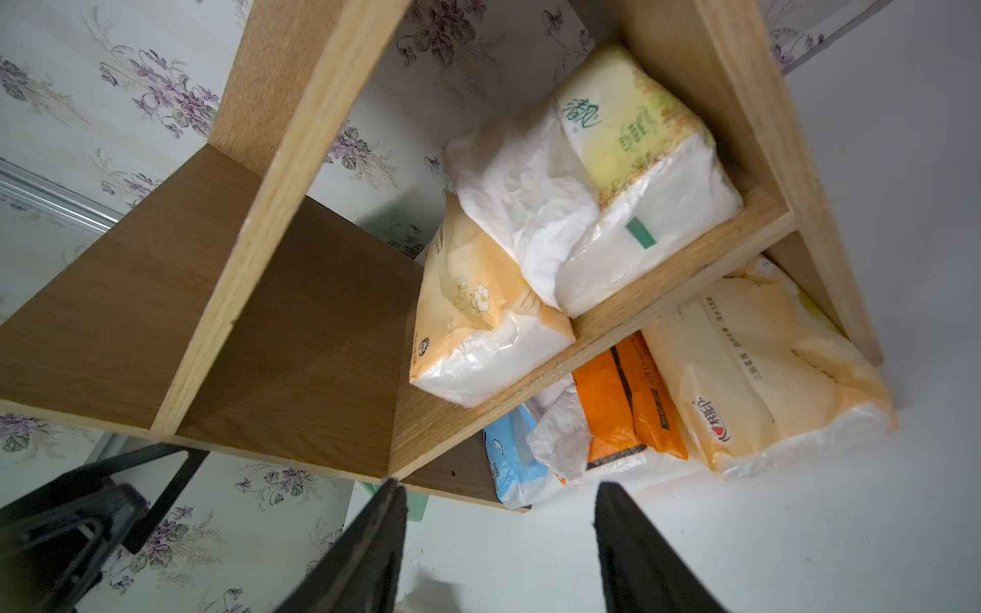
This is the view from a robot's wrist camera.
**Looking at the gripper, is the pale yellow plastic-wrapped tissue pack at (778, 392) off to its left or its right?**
right

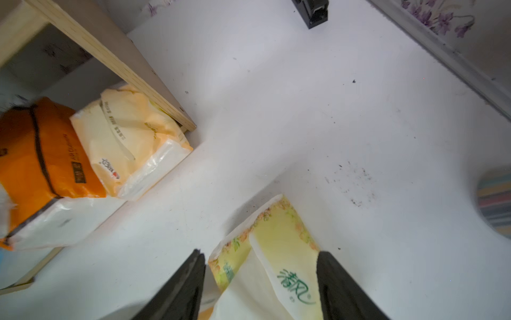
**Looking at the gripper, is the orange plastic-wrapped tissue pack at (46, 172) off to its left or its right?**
left

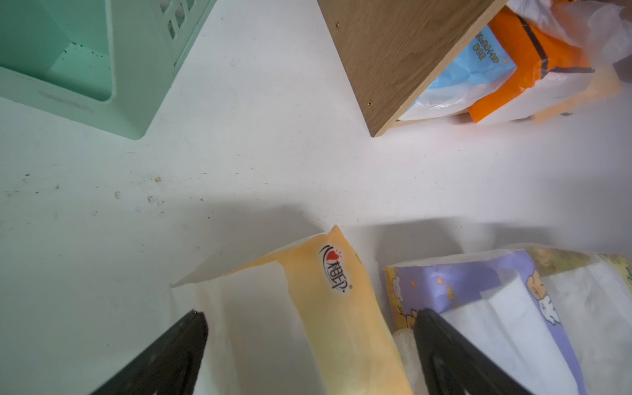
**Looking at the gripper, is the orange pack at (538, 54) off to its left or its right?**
right

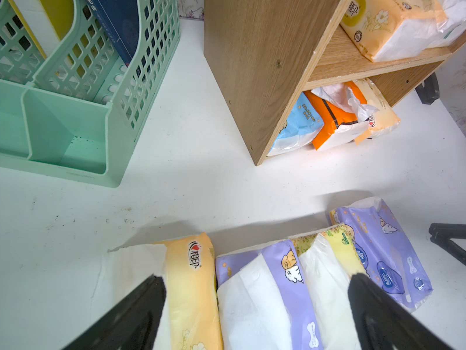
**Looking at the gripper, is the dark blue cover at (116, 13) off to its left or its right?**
left

